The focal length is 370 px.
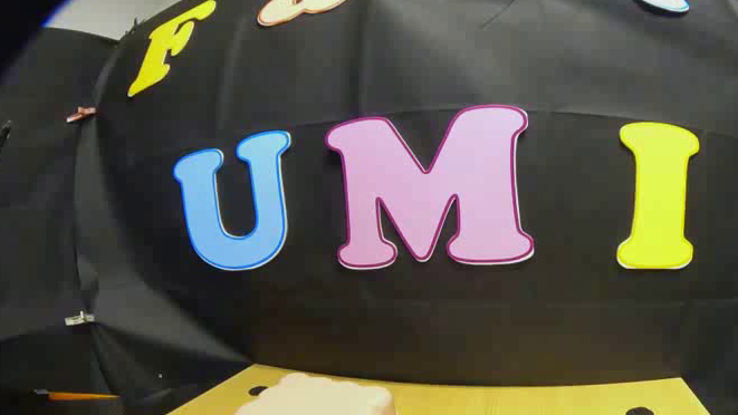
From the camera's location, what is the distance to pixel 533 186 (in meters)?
0.57

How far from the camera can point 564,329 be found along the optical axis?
559mm

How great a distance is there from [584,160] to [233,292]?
818 mm

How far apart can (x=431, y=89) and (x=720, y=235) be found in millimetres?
636

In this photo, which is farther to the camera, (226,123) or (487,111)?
(226,123)

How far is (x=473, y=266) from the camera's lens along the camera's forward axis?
609 mm

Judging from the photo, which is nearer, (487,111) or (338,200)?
(487,111)

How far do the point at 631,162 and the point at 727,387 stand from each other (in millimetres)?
642

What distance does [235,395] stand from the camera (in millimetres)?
707

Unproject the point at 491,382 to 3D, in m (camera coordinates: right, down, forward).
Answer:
(0.246, 0.414, 0.634)

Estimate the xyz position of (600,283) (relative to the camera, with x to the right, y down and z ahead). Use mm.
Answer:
(410, 143, 529)

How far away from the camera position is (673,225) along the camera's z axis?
473mm

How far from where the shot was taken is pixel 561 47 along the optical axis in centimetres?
54.7

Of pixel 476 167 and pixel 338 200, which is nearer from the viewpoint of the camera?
pixel 476 167

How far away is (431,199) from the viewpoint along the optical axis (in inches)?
24.57

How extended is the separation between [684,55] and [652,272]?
529 mm

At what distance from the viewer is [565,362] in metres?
0.56

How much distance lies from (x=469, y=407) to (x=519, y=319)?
0.23 meters

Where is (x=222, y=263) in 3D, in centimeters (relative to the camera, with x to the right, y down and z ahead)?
(-34.7, 12.7, 78.3)

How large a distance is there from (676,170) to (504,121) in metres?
0.33

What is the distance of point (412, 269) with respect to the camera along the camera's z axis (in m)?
0.65
